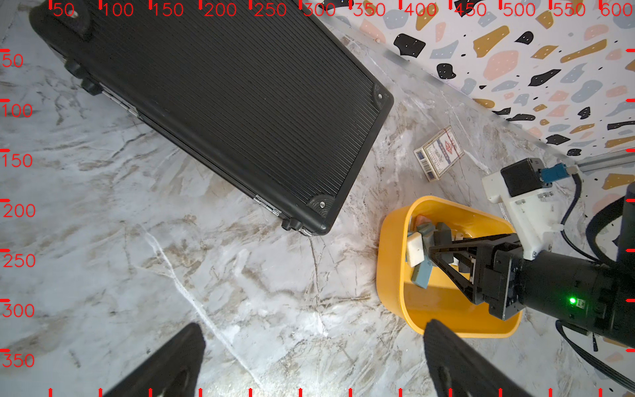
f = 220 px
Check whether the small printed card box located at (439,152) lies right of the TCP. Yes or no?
yes
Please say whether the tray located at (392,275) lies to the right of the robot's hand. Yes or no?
yes
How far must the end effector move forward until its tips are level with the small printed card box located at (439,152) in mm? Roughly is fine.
Close to 312 mm.
